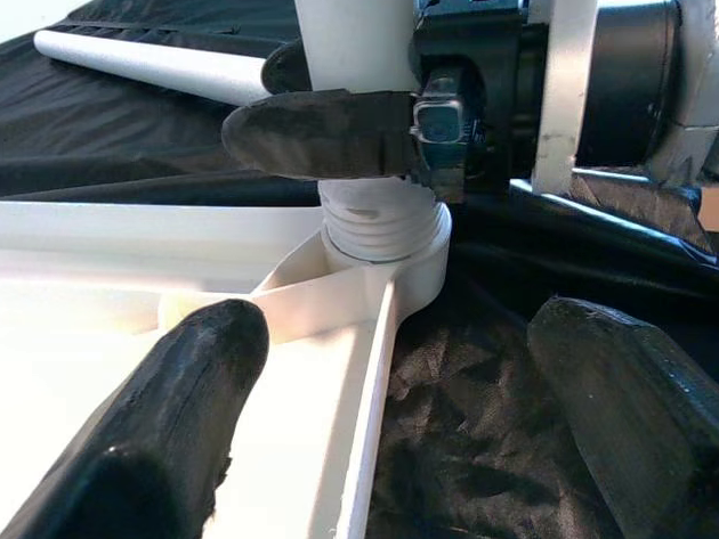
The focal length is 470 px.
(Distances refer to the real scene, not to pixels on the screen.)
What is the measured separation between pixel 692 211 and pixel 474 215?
0.326 ft

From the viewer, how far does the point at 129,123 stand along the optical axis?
1.025 feet

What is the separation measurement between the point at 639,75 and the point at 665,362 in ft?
0.246

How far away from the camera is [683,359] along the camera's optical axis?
6.8 cm

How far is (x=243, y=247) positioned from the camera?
0.690 feet

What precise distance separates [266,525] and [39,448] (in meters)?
0.084

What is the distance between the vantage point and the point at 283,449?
15.0cm

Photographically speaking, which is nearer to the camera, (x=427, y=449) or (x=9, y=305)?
(x=427, y=449)

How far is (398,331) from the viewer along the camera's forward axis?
0.188m

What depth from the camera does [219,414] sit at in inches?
2.87

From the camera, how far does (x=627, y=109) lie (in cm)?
11.1

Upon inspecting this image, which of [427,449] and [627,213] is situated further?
[627,213]

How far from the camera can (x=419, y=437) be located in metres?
0.159

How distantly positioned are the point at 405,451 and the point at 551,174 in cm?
10.0

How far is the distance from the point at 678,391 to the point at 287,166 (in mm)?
101

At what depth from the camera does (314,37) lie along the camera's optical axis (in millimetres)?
123

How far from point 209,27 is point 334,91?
388mm

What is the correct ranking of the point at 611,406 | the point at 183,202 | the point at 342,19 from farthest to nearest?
the point at 183,202 > the point at 342,19 > the point at 611,406

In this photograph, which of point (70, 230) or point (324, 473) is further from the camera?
point (70, 230)

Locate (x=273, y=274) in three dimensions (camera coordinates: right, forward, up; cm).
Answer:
(-3.2, 17.6, -0.2)

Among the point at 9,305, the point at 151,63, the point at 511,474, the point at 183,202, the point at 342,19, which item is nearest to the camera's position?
the point at 342,19

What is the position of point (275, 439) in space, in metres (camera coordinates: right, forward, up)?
(-0.027, 0.153, -0.056)

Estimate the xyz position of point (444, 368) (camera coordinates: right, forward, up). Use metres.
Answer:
(0.032, 0.174, -0.038)
